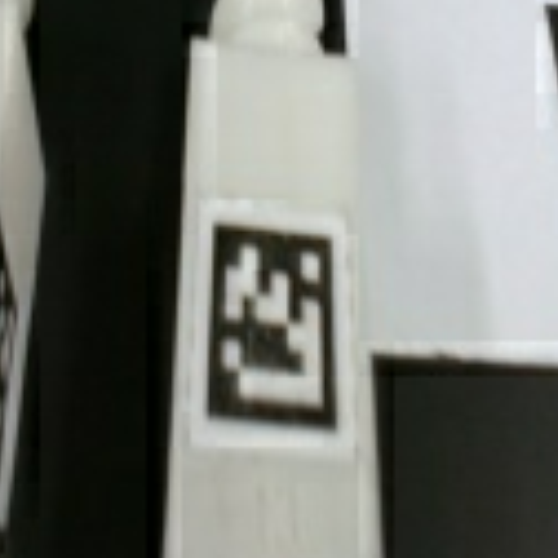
**What distance separates the spot at x=329, y=24 from the spot at x=166, y=223?
Options: 1.9 cm | 3.2 cm | 8.5 cm | 5.2 cm**
5.2 cm

**hey which is further back, the spot at x=329, y=24 or the spot at x=294, y=121
Options: the spot at x=294, y=121 | the spot at x=329, y=24**
the spot at x=329, y=24

**Depth estimate for the spot at x=467, y=33, please.
Options: 17.5 cm | 27.5 cm**
17.5 cm

**Give me the range from the camera to the spot at x=383, y=338.
Options: 8.7 cm | 14.5 cm**
14.5 cm

**Give me the range from the camera to the spot at x=166, y=223.
Options: 14.8 cm | 6.6 cm | 22.3 cm | 9.9 cm**
14.8 cm

**Please verify whether the lens is less than 10 cm from the spot at x=498, y=352.
Options: Yes | No**
No

**What distance separates the spot at x=143, y=19 from the camera?
Options: 7.7 cm | 35.6 cm | 16.6 cm**
16.6 cm

